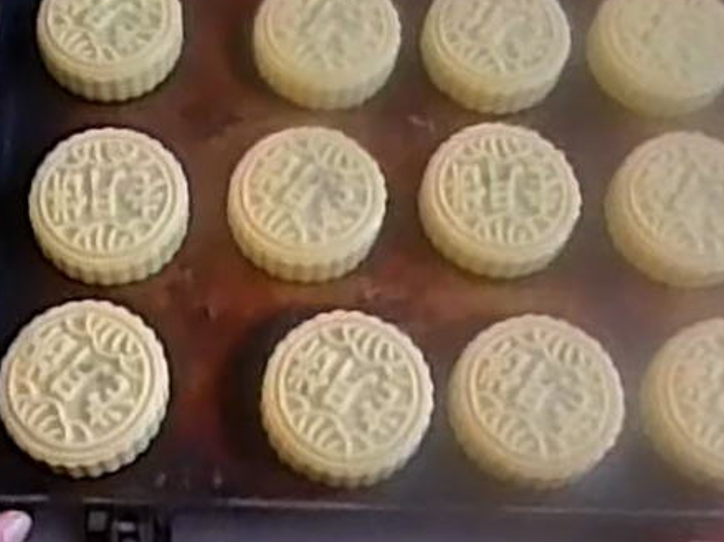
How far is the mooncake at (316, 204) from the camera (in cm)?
55.4
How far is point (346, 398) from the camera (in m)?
0.501
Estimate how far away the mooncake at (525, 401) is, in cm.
51.3
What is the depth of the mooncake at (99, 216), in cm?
55.2
